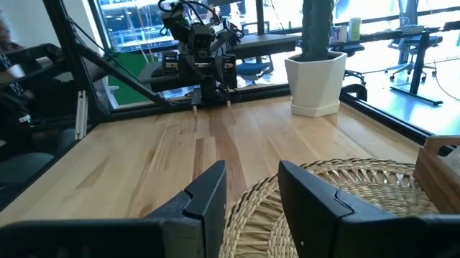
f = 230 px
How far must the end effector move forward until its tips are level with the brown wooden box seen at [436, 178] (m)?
0.147 m
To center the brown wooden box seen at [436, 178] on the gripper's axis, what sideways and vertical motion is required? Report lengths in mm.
right by 235 mm, down by 98 mm
